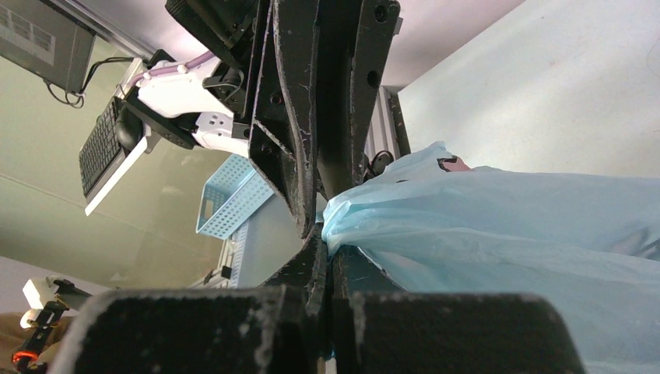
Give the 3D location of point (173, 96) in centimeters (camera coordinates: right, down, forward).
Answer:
(-19.5, -11.3, 40.7)

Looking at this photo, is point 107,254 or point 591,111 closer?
point 591,111

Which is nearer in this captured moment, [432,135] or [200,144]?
[200,144]

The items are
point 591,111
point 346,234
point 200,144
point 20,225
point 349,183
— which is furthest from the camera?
point 20,225

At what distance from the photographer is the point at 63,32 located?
21.79 inches

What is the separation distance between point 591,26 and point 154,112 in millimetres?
604

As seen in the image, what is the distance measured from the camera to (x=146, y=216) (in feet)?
4.72

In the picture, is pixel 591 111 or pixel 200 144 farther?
pixel 200 144

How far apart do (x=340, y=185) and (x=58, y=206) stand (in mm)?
1616

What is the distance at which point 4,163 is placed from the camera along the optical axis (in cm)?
115.8

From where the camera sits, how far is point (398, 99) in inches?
27.52

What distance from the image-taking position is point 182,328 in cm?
3.2

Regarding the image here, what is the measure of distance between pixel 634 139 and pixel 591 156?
39mm

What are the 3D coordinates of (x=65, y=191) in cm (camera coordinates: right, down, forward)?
(-103.1, 1.1, 127.8)

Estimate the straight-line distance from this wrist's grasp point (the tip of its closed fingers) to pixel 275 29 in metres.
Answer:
0.10

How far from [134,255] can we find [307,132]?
1.75 m

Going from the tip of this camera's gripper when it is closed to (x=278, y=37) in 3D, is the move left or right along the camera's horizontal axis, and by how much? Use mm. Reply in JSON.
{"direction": "left", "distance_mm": 24}

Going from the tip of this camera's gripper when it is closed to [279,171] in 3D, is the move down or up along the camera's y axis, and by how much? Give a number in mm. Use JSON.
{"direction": "up", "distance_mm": 27}

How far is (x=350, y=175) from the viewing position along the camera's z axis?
6.00 inches

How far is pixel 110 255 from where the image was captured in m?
1.58

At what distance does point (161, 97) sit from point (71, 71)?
0.39 metres

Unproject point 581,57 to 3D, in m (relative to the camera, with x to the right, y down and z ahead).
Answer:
(0.326, -0.172, 0.435)

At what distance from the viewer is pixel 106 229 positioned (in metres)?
1.46

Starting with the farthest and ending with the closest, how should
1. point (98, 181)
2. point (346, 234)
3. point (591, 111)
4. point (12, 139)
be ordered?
point (12, 139), point (98, 181), point (591, 111), point (346, 234)

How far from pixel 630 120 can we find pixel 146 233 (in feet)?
5.43

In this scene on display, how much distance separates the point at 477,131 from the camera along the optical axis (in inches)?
19.67

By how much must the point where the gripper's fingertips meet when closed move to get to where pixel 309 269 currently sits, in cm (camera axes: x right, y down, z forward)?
(-0.6, 0.4, -6.0)
